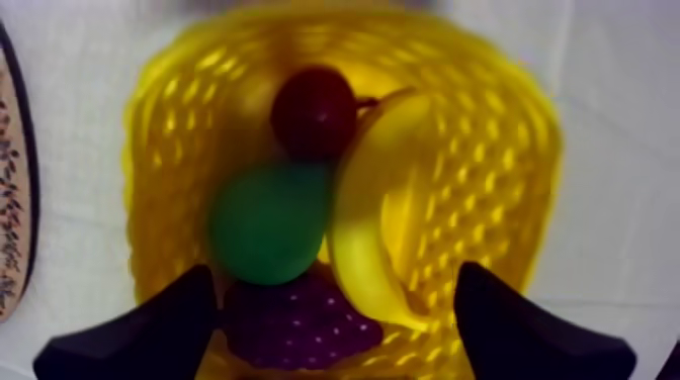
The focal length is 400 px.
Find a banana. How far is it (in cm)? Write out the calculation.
Location: (366, 277)
Edges: (379, 106), (380, 321)
Apparent size = sqrt((380 - 379)^2 + (321 - 106)^2) = 215 px
Real size: about 12.8 cm
Distance from the camera = focal length * real size / apparent size = 400 * 12.8 / 215 = 23.8 cm
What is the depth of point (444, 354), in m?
0.232
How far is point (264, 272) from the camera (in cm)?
19.4
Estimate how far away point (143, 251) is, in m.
0.128
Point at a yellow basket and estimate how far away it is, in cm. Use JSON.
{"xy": [199, 134], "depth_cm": 17.2}
